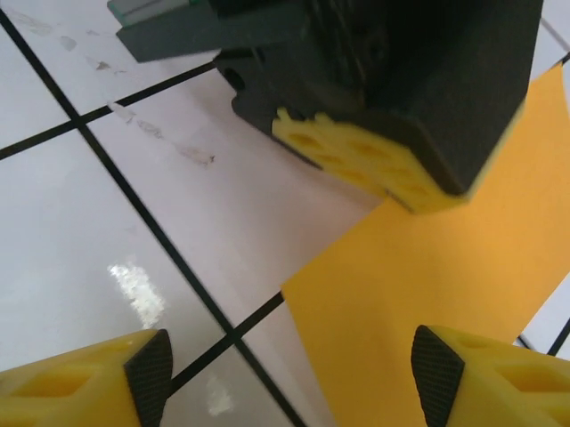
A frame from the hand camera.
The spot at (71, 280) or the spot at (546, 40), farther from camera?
the spot at (546, 40)
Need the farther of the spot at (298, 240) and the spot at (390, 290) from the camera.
the spot at (298, 240)
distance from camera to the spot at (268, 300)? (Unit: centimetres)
13.2 cm
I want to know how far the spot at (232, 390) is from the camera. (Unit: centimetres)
11.9 cm
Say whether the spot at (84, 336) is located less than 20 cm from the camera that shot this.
yes
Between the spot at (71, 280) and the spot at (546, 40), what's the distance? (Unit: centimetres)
31.9 cm
